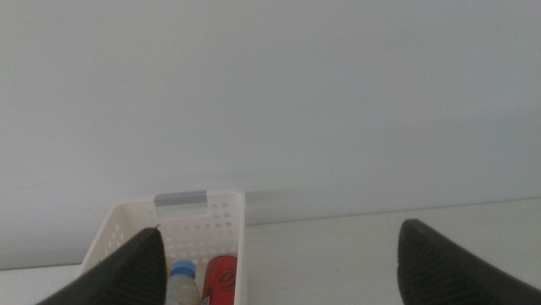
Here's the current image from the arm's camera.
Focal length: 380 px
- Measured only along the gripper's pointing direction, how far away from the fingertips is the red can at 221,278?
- 306 mm
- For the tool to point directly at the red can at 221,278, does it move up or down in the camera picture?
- Down
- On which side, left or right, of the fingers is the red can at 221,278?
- Left
